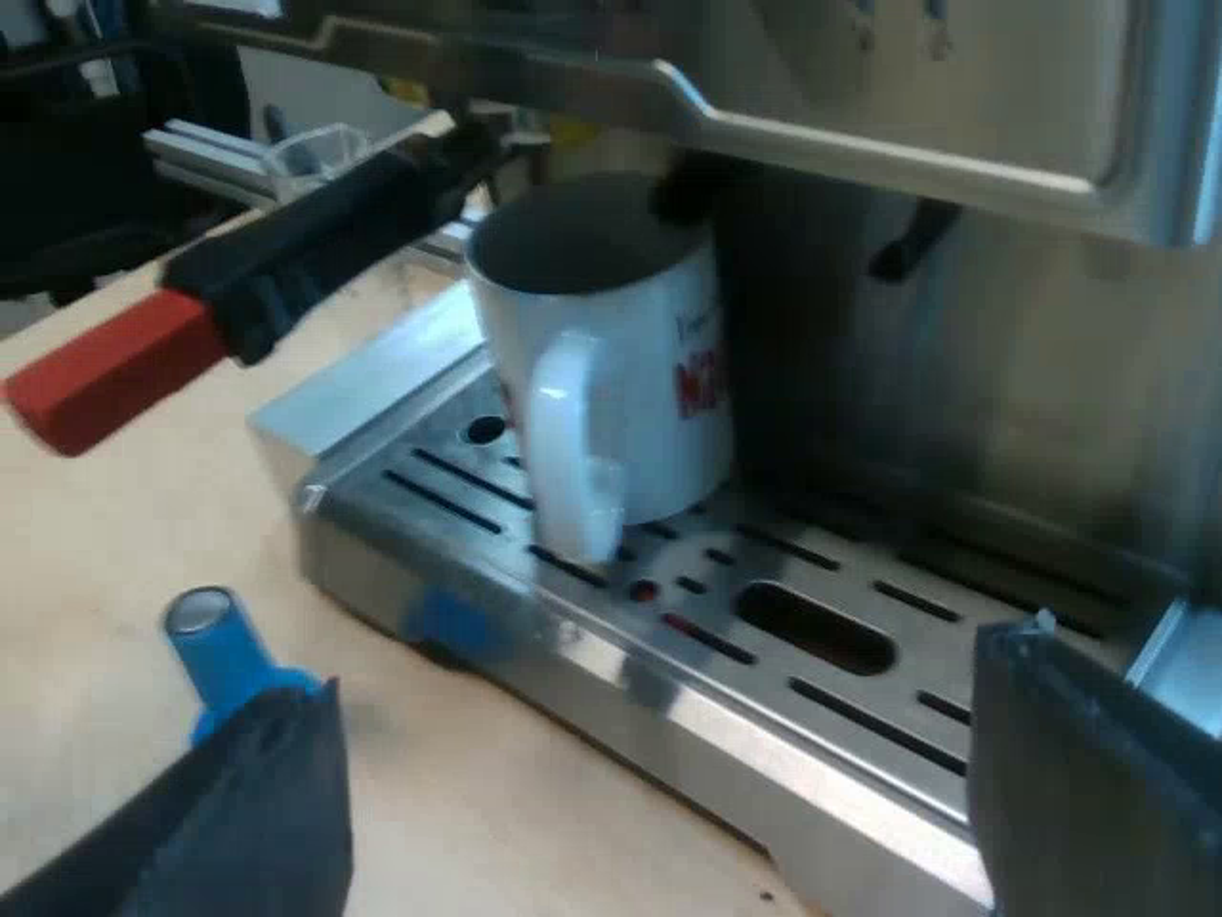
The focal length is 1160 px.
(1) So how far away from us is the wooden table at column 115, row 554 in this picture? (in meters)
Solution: 0.528 meters from the camera.
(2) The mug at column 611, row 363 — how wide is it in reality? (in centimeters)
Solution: Just about 7.5 centimeters.
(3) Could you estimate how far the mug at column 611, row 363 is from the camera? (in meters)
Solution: Maybe 0.360 meters.
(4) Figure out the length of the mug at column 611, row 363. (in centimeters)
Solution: Somewhere around 12.0 centimeters.
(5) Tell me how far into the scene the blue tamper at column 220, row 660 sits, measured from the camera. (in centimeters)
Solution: It's roughly 38.5 centimeters from the lens.
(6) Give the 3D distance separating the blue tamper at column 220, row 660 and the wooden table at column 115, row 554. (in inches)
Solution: I'd say 6.9 inches.
